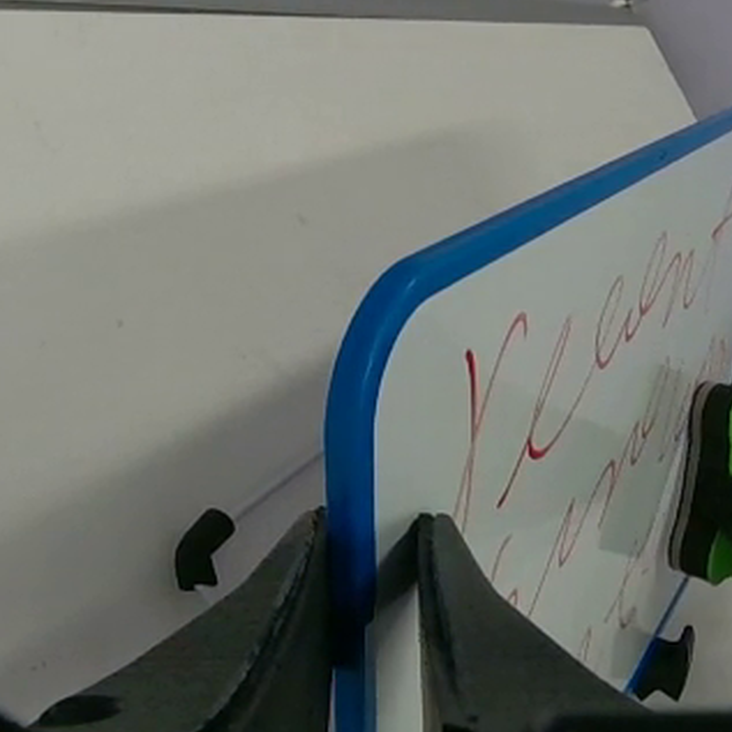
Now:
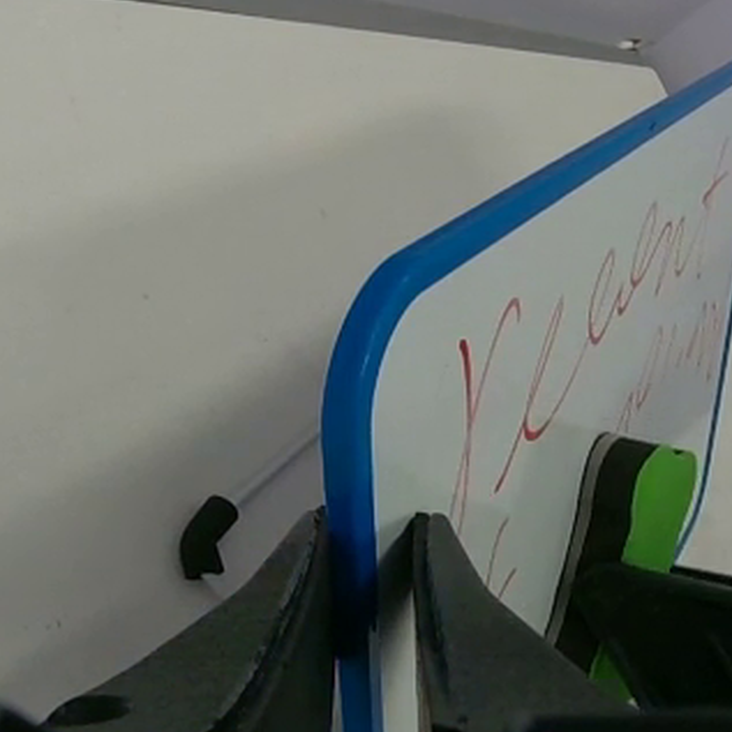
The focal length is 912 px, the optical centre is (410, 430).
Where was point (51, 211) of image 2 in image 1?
[21, 238]
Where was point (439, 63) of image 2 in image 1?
[420, 44]
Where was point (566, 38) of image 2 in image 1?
[555, 2]
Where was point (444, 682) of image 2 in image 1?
on the gripper
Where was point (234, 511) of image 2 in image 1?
[231, 524]
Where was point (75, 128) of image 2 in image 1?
[41, 149]
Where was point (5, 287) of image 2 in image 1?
out of view
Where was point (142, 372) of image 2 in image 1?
[121, 396]
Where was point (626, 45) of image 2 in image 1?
[619, 2]
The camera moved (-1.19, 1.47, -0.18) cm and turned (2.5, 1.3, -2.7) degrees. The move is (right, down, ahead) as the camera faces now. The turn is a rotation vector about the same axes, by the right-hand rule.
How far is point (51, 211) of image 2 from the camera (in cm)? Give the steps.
In image 1: (21, 238)
Lens distortion: small
With the camera's turn undone = (21, 238) rotated by (-2.5, -1.3, 2.7) degrees = (8, 259)
Disparity in y = 259 − 211 = 48 px
Pixels from centre = 259 − 430 = -171 px
Depth = (focal length × move down − pixels from centre × move ahead) / disparity = (912 × 1.47 − (-171) × (-0.18)) / 48 = (1340.64 − 30.78) / 48 = 1309.86 / 48 = 27.3 cm
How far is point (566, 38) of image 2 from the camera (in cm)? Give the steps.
In image 1: (555, 2)
Lens distortion: small
With the camera's turn undone = (555, 2) rotated by (-2.5, -1.3, 2.7) degrees = (550, 58)
Disparity in y = 58 − 38 = 20 px
Pixels from centre = 58 − 430 = -372 px
Depth = (focal length × move down − pixels from centre × move ahead) / disparity = (912 × 1.47 − (-372) × (-0.18)) / 20 = (1340.64 − 66.96) / 20 = 1273.68 / 20 = 63.7 cm
